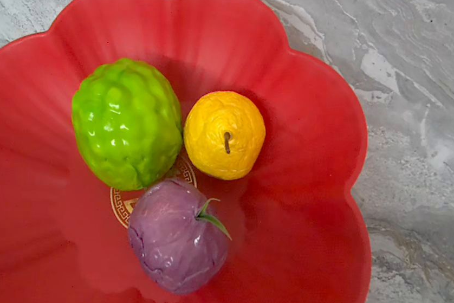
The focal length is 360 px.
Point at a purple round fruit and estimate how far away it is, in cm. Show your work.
Pixel: (176, 237)
Edges: (138, 259), (206, 219)
Size in the image = √((206 - 138)² + (259 - 219)²) = 79 px
Real size ≈ 4.1 cm
Depth = focal length · real size / size in the image = 360 · 4.1 / 79 = 18.7 cm
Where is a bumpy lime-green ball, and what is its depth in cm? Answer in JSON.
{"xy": [127, 124], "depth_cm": 19.5}
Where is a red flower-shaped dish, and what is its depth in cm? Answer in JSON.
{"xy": [22, 187], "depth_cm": 24.4}
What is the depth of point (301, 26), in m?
0.287
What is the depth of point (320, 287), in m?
0.186
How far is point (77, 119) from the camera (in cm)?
20.5
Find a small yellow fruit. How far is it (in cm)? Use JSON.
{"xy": [224, 135], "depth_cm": 19.5}
